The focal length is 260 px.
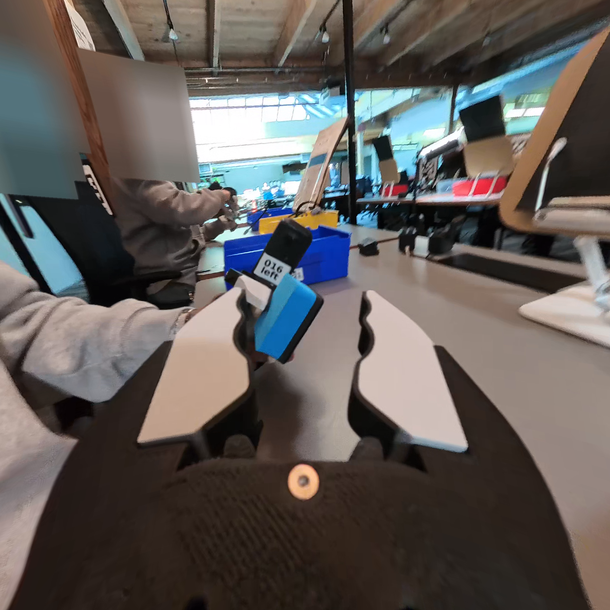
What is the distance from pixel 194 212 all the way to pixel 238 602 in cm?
107.2

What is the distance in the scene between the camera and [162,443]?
0.06 metres

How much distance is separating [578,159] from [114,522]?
48.1 centimetres

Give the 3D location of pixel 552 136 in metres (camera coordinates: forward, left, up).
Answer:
(0.326, -0.315, 0.215)

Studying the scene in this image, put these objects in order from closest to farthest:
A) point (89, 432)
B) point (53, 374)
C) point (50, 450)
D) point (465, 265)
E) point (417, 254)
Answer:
point (89, 432)
point (50, 450)
point (53, 374)
point (465, 265)
point (417, 254)

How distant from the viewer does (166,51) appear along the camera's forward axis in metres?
4.41

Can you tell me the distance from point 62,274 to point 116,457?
5125mm

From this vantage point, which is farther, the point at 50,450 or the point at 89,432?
the point at 50,450

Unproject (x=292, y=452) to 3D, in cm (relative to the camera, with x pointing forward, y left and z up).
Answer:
(22.3, 1.1, -12.9)

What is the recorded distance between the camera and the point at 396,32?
16.008 feet

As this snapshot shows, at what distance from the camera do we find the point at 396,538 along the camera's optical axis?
1.71 inches

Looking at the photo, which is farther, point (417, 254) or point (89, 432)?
point (417, 254)

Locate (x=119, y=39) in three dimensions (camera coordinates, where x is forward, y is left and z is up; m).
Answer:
(3.836, 2.784, 3.984)

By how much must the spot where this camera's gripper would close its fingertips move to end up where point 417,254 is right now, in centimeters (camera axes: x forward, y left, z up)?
(56.7, -31.3, 13.2)

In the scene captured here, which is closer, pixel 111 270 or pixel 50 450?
pixel 50 450

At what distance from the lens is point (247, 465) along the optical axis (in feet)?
0.17

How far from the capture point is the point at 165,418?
0.07 metres

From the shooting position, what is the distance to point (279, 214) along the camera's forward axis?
1.48 m

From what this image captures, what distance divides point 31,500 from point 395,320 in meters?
0.32

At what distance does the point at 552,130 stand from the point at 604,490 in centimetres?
39.7

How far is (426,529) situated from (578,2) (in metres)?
7.64

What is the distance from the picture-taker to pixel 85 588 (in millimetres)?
38

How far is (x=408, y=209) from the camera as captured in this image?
96.61 inches

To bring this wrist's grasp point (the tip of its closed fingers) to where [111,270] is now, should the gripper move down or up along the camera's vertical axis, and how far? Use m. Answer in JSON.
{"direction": "up", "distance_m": 0.129}

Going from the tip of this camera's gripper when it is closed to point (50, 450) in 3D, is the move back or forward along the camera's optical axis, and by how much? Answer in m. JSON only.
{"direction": "forward", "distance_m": 0.088}

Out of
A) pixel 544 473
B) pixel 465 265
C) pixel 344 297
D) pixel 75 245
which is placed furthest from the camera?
pixel 75 245

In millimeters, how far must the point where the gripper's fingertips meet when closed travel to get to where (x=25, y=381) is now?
374
